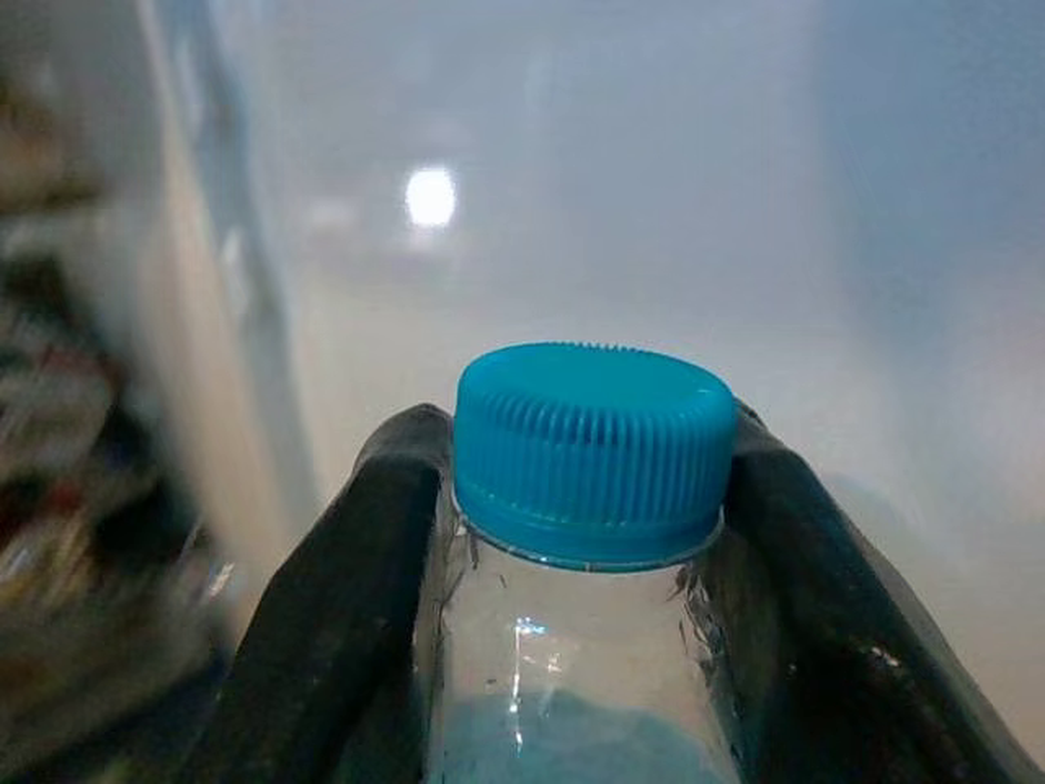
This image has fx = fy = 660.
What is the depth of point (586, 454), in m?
0.063
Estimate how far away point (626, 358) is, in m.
0.076
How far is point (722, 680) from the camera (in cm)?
7.3
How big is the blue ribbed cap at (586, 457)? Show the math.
True span ≈ 2.9 cm
Opposite edges: (454, 445), (729, 470)
Span in the image = √((729 − 454)² + (470 − 445)²) = 276 px
